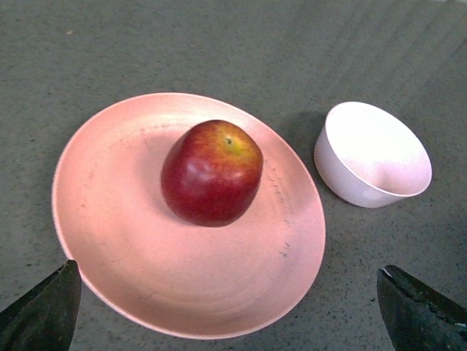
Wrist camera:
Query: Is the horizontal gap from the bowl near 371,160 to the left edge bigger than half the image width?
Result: Yes.
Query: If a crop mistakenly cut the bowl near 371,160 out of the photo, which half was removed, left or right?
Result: Right.
